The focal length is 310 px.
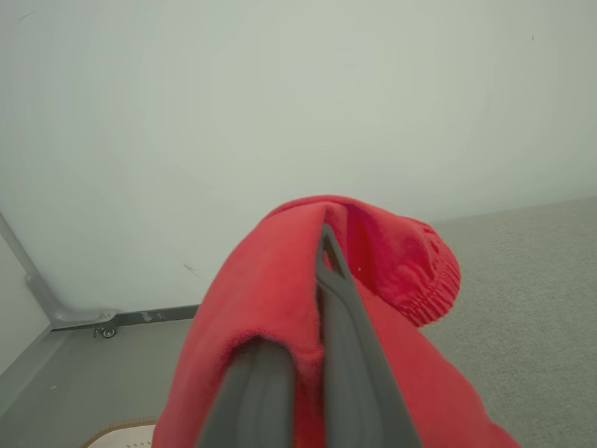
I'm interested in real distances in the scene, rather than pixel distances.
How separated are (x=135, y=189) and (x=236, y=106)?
1.155ft

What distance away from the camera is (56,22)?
25.69 inches

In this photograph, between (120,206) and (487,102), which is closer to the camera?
(487,102)

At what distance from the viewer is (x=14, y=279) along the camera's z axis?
2.773ft

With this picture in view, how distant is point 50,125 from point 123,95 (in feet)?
0.736

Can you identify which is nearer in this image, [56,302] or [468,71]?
[468,71]

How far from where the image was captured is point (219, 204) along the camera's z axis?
2.619 feet

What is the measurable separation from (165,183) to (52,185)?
0.329 meters

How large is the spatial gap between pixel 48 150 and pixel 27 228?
0.280 m

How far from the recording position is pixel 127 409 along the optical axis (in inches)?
27.69

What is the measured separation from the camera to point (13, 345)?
0.798 metres

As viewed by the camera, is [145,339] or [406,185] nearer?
[406,185]

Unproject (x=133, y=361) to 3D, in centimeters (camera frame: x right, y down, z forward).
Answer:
(-47.1, 39.2, 84.3)

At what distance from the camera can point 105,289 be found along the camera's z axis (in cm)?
96.2

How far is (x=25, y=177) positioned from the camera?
2.689 ft

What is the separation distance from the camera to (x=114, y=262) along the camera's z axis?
91.3 cm

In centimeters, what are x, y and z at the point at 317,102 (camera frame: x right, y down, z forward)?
(4.3, -25.6, 67.1)
